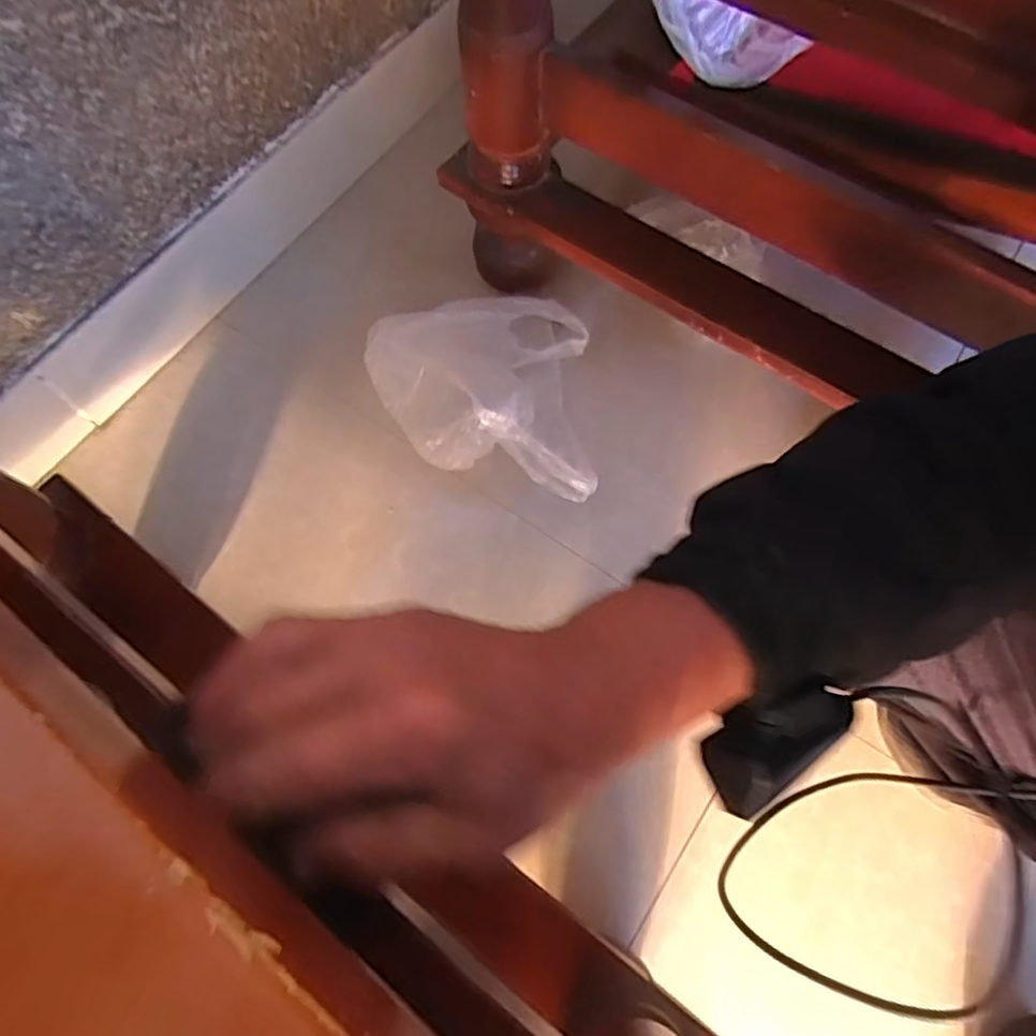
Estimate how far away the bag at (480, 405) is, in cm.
74.6
